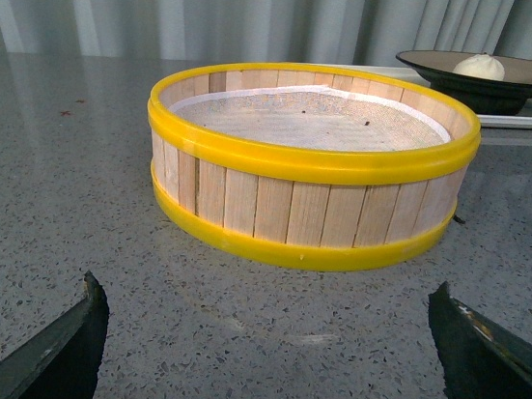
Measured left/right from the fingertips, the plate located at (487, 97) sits 27 centimeters to the right.
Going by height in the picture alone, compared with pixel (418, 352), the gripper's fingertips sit higher.
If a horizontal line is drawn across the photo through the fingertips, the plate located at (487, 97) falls above it.
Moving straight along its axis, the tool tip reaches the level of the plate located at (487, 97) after 35 centimeters.
